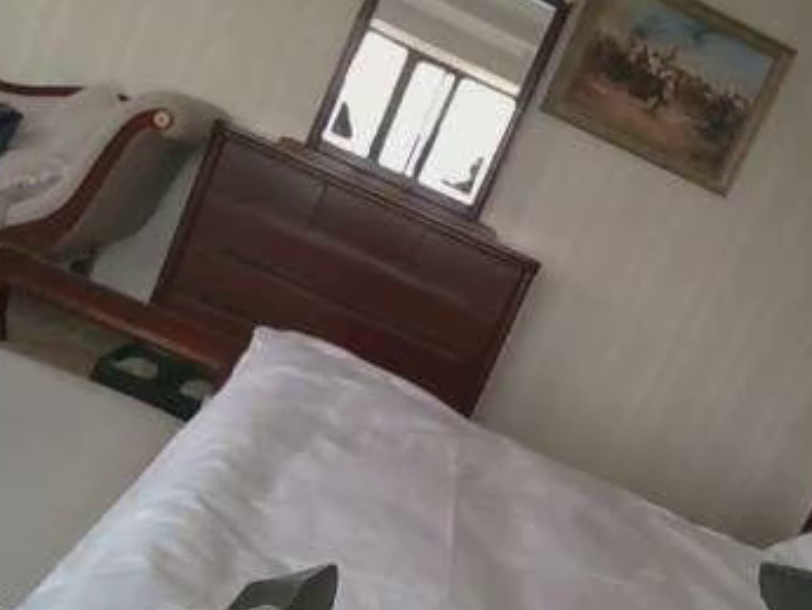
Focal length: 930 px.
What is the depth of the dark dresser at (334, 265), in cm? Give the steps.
True span ≈ 113.6 cm
Opposite edges: (187, 211), (509, 329)
Span in the image = √((509 − 187)² + (329 − 211)²) = 343 px
Depth = focal length × true span ÷ span in the image = 930 × 113.6 ÷ 343 = 308.0 cm
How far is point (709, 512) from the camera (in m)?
3.899
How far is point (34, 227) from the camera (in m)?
2.747
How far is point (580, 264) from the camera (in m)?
3.653
